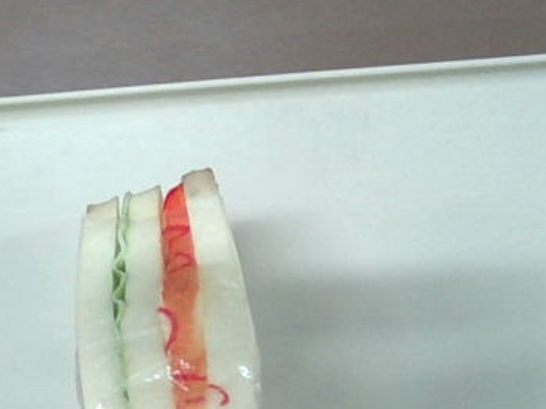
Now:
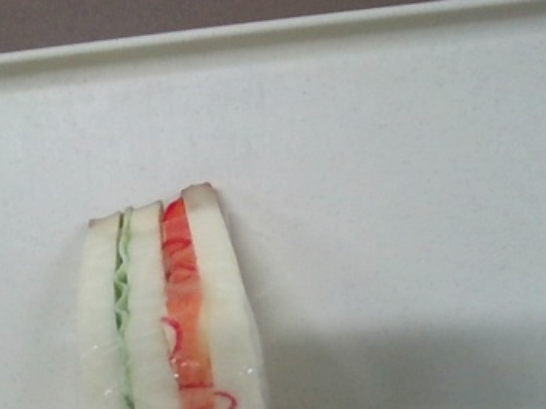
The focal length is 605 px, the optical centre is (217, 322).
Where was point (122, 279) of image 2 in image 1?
moved
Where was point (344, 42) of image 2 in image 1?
[429, 79]
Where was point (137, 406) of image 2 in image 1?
moved
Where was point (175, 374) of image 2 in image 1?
moved
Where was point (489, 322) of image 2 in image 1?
[513, 280]
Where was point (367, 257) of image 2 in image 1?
[433, 232]
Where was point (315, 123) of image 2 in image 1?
[403, 137]
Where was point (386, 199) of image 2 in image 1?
[449, 192]
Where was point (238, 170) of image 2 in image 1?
[347, 168]
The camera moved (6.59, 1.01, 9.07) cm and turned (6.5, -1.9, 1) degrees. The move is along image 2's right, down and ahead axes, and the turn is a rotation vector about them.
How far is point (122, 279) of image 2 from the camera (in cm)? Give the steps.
Match in image 1: it moved, so can't triangulate
Depth by eye ≈ 17.3 cm
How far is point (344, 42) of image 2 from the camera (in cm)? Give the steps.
Match in image 1: (429, 79)
Lens distortion: small
Corrected for the turn = (429, 79) rotated by (-6.5, 1.9, -1) degrees = (440, 150)
Shift in y = 150 − 42 = 108 px
Pixels from centre = 150 − 322 = -172 px
Depth = (focal length × move down − pixels from centre × move ahead) ÷ shift = (605 × 1.01 − (-172) × 9.07) ÷ 108 = (611.05 − (-1560.04)) ÷ 108 = 2171.09 ÷ 108 = 20.1 cm
